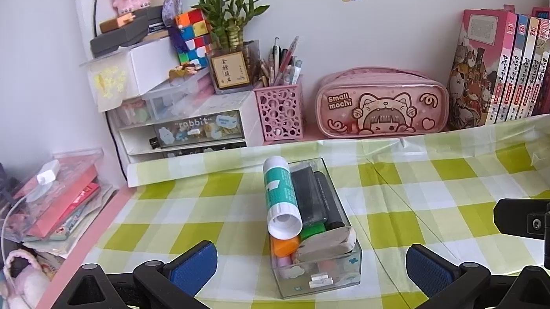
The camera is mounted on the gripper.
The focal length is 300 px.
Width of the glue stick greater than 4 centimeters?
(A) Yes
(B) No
(B) No
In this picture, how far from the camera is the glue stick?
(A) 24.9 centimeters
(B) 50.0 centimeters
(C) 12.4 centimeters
(A) 24.9 centimeters
